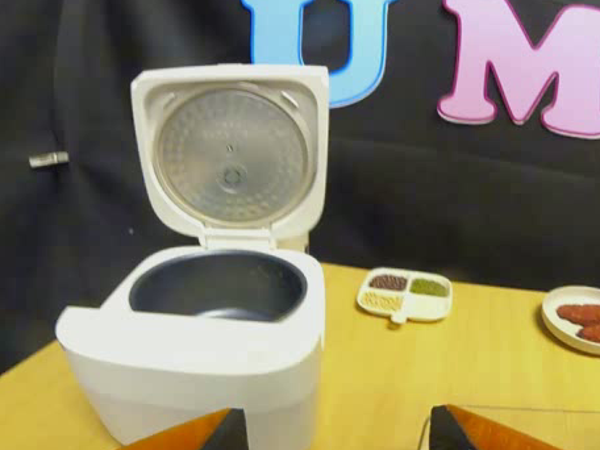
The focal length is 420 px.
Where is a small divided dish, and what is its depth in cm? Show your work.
Location: (404, 295)
Opposite edges: (360, 290), (451, 303)
Size in the image = √((451 − 360)² + (303 − 290)²) = 92 px
True size ≈ 16.2 cm
Depth = focal length × true size / size in the image = 420 × 16.2 / 92 = 74.0 cm
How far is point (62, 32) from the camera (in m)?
0.787
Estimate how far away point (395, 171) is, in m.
0.810
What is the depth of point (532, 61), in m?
0.676
